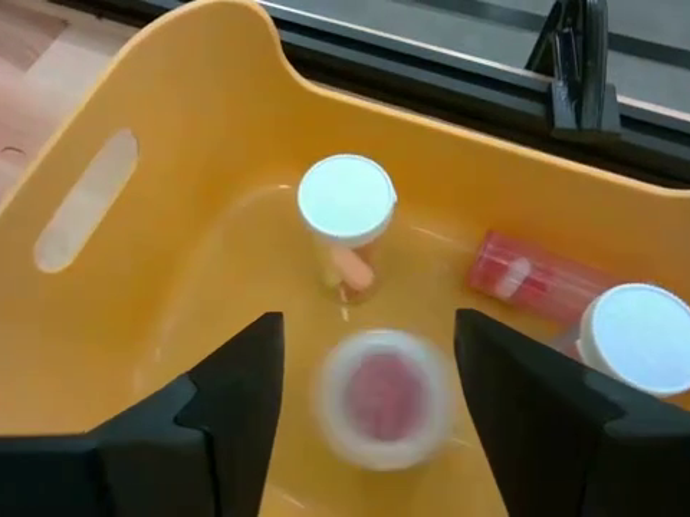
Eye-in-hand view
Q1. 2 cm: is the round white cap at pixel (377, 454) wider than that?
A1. Yes.

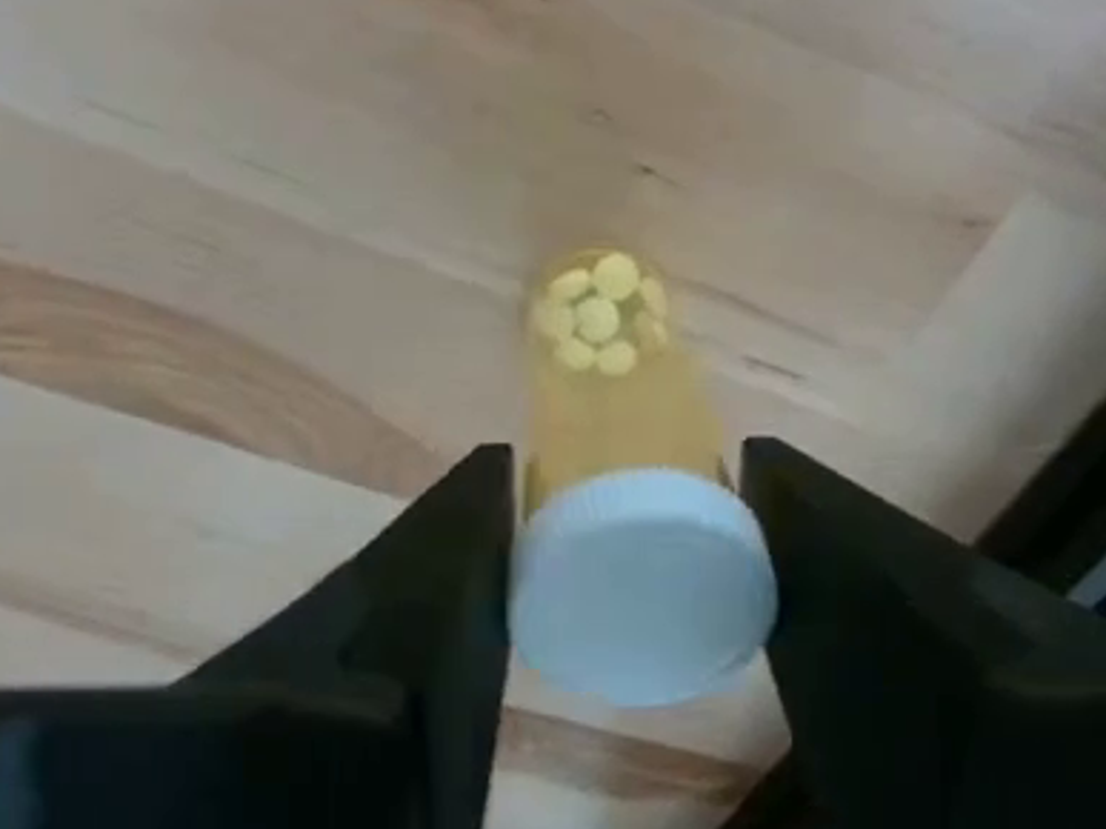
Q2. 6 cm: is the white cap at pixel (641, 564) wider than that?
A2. No.

